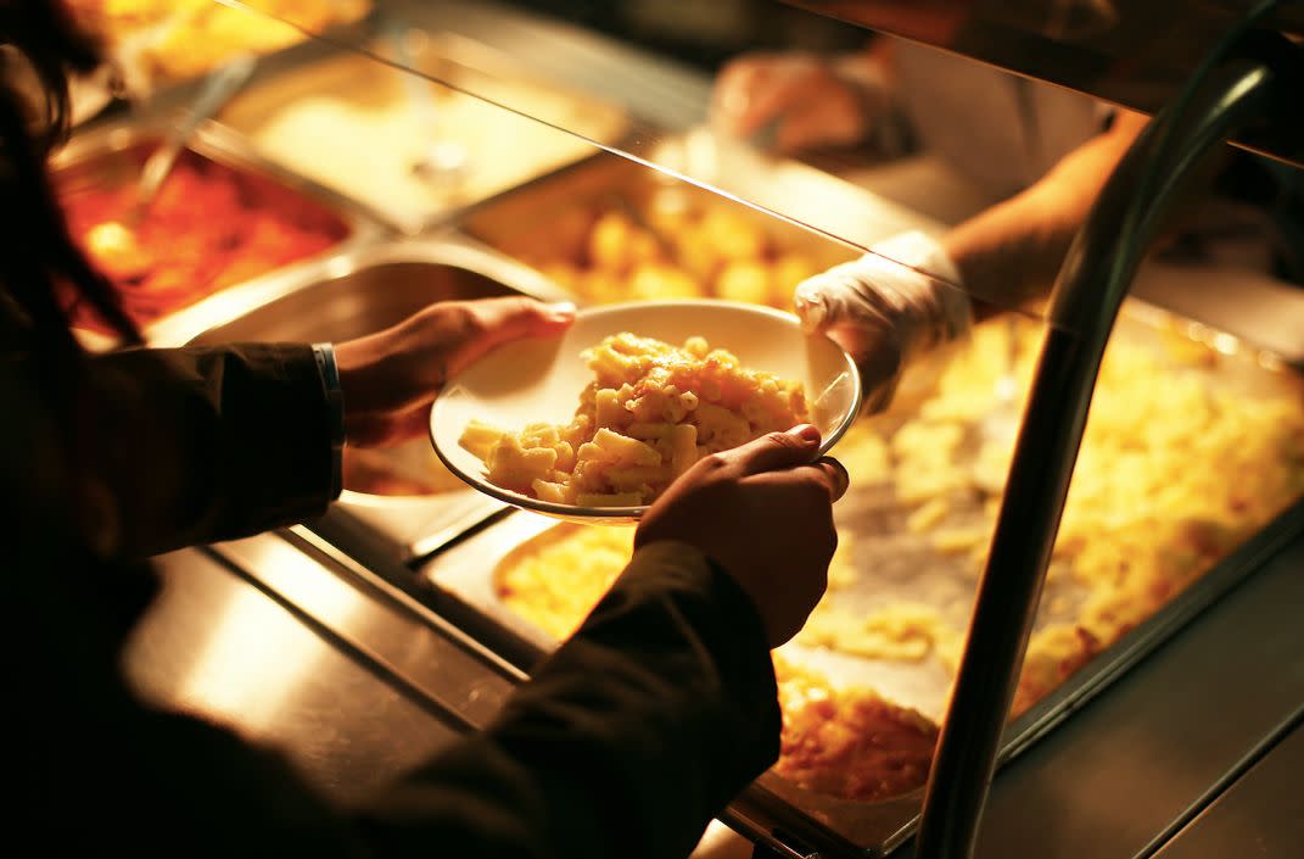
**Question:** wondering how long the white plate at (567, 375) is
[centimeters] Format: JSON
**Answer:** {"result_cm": 25}

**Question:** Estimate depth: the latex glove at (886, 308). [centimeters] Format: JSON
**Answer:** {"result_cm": 97}

